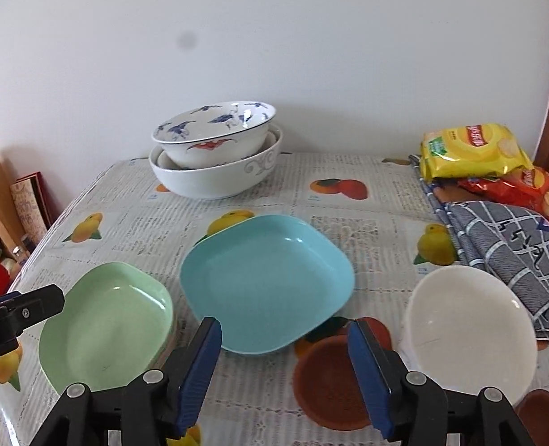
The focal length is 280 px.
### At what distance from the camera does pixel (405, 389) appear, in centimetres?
6.3

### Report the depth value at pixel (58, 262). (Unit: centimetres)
30.2

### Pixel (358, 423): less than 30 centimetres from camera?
yes

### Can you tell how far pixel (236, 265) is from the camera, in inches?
10.8

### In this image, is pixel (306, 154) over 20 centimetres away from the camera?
yes

